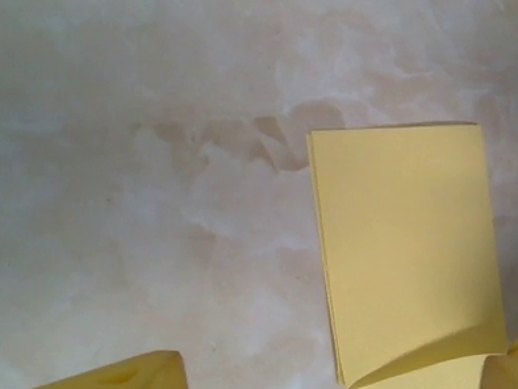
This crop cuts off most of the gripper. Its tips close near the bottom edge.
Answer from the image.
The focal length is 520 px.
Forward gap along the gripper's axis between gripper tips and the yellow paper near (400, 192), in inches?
5.2 inches
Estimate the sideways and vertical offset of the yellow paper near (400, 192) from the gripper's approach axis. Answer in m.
Right 0.029 meters and down 0.027 meters
